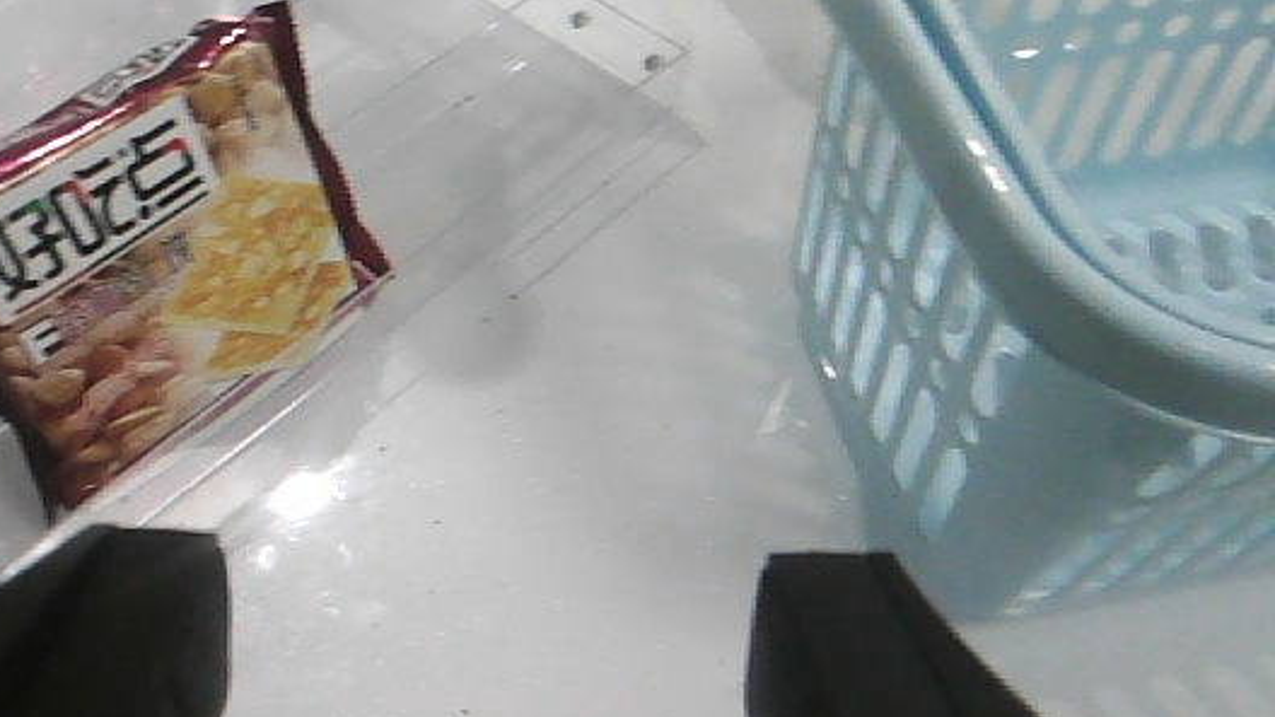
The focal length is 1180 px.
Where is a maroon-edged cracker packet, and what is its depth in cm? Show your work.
Pixel: (155, 249)
Edges: (63, 105), (245, 390)
Size in pixels = √((245 − 63)² + (390 − 105)²) = 338 px
Real size ≈ 11.4 cm
Distance = focal length × real size / size in pixels = 1180 × 11.4 / 338 = 39.8 cm
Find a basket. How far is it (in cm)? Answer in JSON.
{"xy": [1037, 266], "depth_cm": 24.3}
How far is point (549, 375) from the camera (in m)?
0.450
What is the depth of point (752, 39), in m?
0.567
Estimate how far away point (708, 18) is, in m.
0.577
